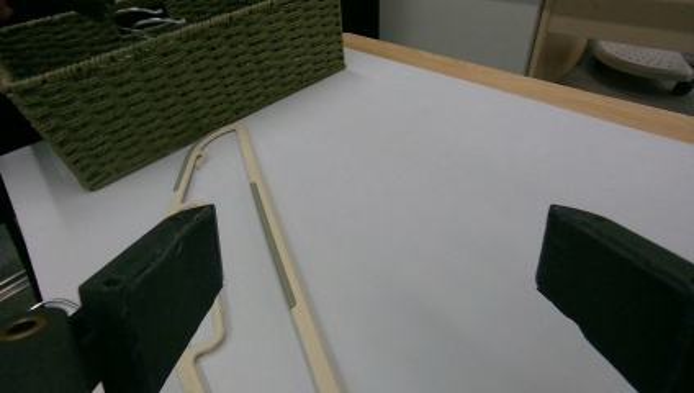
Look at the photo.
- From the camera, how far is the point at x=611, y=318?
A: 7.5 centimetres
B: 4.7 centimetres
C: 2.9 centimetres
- A
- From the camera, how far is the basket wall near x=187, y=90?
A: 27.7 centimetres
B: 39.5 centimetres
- B
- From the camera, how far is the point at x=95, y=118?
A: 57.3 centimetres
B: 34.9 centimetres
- B
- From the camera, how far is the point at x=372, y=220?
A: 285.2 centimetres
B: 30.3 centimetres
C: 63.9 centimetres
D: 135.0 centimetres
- B
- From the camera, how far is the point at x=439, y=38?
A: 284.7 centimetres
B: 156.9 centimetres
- B
